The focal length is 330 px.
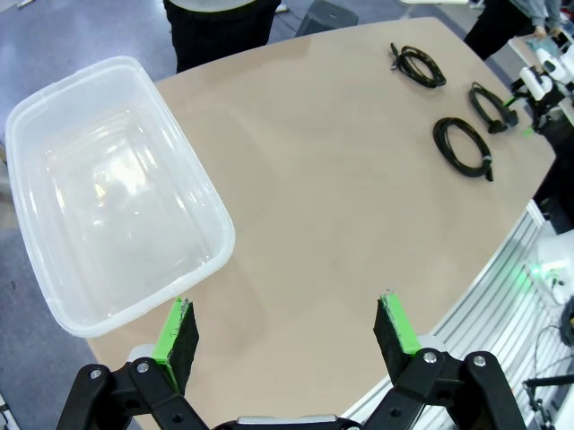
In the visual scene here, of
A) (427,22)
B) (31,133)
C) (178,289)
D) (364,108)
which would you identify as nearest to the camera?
(178,289)

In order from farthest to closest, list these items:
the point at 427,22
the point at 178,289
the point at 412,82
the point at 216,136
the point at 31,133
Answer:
the point at 427,22 > the point at 412,82 > the point at 216,136 > the point at 31,133 > the point at 178,289

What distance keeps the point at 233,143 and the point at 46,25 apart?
237.5 cm

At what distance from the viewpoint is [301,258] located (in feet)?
1.47

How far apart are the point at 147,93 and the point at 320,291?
0.35 meters

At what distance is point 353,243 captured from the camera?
0.47 metres

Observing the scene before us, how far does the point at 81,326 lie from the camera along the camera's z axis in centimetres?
25.8

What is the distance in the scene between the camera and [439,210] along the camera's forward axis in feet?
1.77

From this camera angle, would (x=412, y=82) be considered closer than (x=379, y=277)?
No

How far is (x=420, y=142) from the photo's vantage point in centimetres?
58.8

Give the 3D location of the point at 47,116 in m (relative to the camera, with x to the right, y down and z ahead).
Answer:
(-0.336, -0.147, 0.355)

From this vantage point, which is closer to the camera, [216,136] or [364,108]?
[216,136]

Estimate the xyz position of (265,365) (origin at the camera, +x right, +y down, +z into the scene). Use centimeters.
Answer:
(-2.5, 18.5, 38.4)

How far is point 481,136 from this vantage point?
654 millimetres

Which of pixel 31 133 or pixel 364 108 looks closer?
pixel 31 133

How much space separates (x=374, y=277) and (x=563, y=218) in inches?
98.42

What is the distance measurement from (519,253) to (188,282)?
2.890 ft

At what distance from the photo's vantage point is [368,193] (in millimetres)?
514

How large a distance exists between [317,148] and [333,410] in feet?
1.31

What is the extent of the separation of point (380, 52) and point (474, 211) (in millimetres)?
423

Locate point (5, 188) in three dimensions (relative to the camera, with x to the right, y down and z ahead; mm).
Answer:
(-1267, -145, 1071)

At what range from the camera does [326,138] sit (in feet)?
1.76

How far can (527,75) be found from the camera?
512mm
